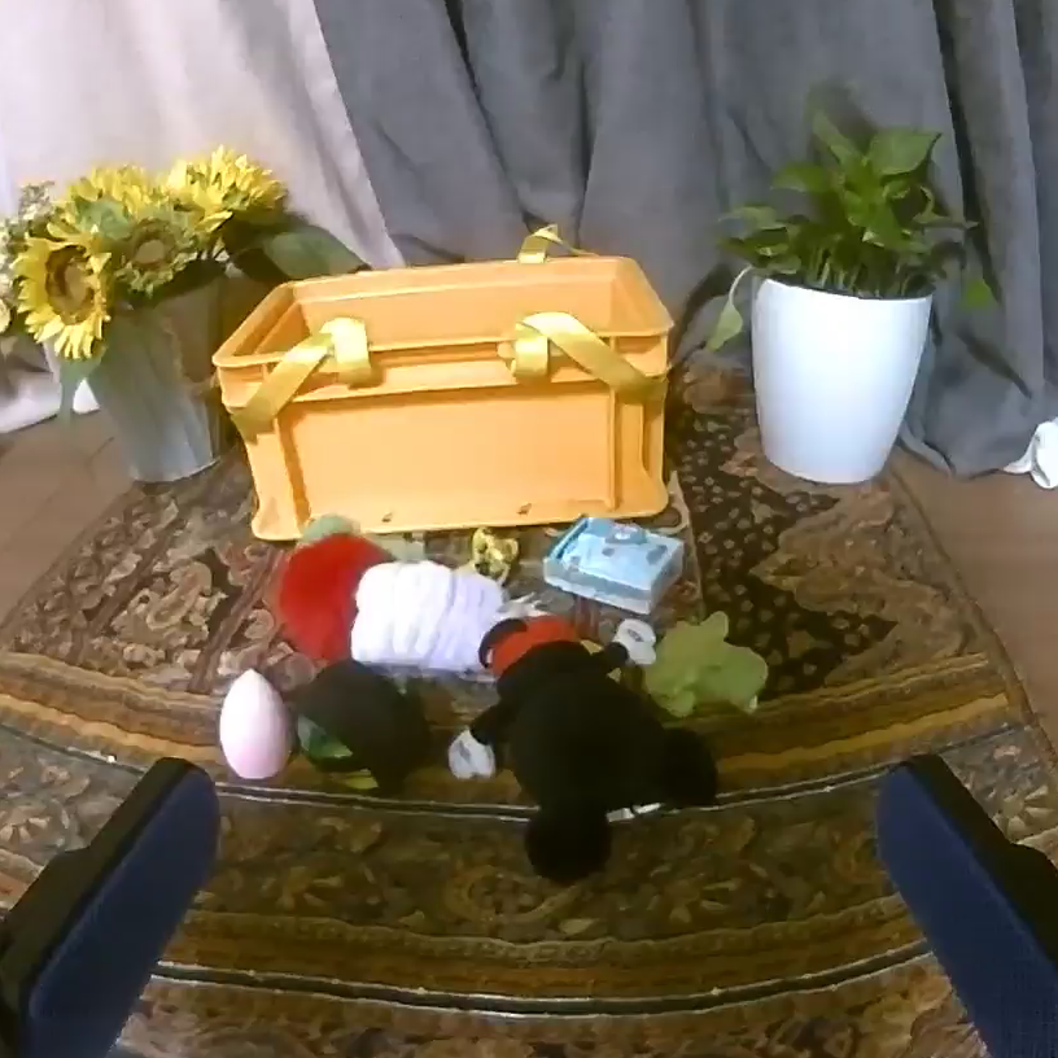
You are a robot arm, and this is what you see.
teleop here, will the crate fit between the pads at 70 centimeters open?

yes

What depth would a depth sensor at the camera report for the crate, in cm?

about 51.3 centimeters

